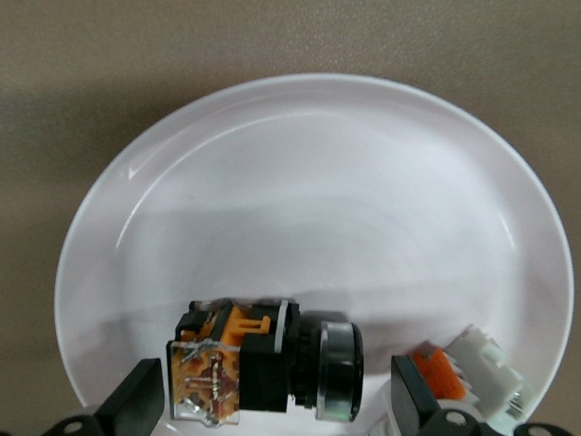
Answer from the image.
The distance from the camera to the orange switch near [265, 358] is 5.0 inches.
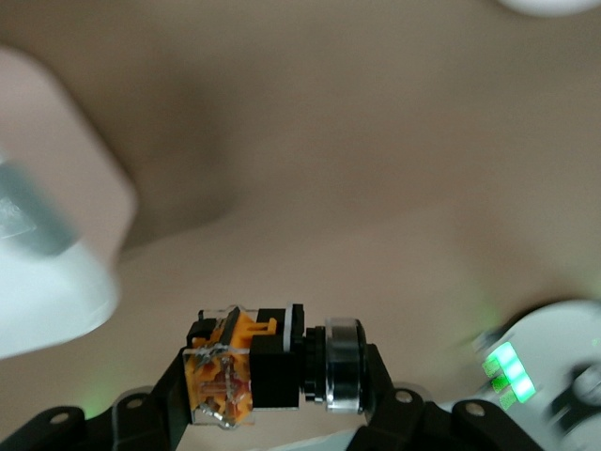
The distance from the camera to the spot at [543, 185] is 15.8 inches.
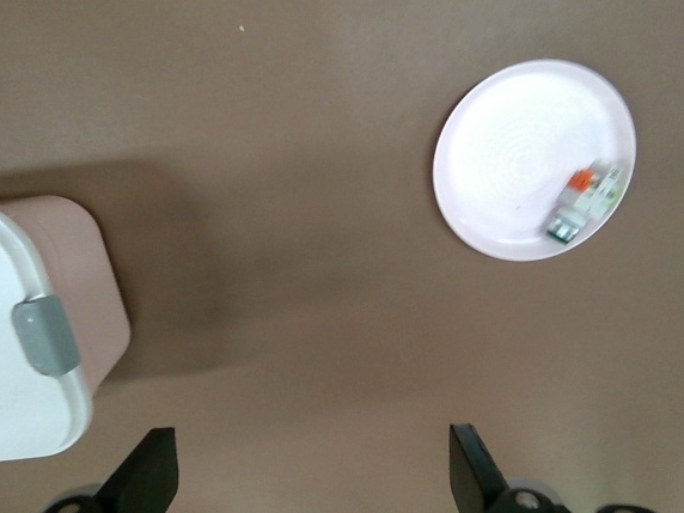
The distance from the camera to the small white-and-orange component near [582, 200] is 16.6 inches.
